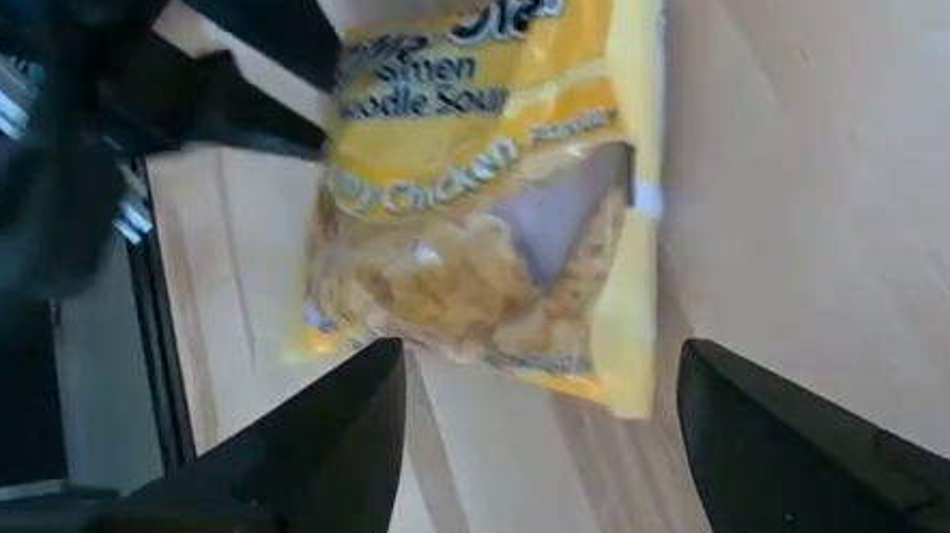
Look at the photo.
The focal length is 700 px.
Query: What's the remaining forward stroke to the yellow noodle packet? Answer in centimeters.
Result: 7.8 centimeters
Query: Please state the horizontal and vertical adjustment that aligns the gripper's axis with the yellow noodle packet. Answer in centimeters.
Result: 0.9 centimeters to the left and 0.3 centimeters up
